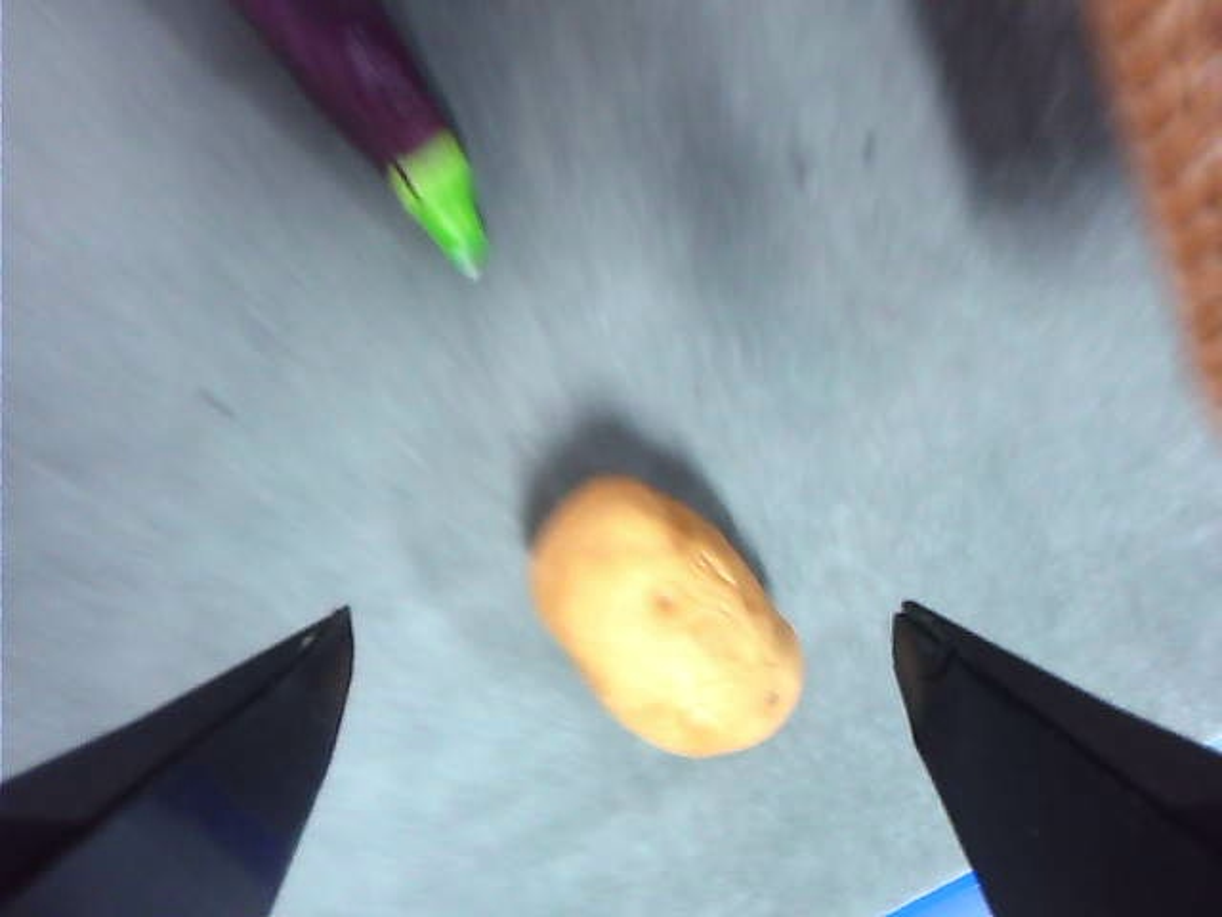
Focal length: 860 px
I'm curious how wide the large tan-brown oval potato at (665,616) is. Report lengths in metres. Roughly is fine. 0.06 m.
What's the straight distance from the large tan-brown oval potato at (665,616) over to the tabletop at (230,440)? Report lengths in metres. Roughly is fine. 0.14 m.
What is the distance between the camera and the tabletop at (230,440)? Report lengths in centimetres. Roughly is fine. 26 cm.
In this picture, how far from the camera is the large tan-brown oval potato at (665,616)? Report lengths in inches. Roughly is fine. 9 in.
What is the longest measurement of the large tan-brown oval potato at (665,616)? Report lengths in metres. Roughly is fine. 0.09 m.
